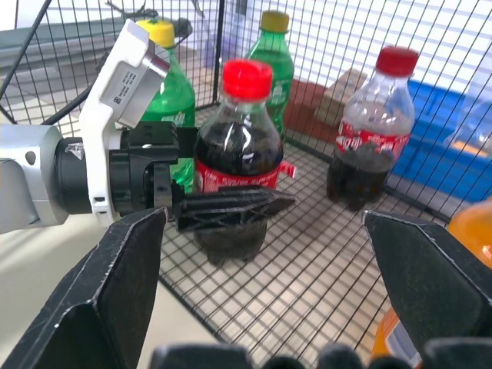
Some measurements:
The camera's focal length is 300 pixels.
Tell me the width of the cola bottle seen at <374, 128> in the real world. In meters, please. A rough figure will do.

~0.06 meters.

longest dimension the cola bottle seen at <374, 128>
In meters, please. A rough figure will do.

~0.16 meters.

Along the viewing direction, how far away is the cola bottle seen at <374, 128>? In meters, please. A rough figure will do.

~0.27 meters.

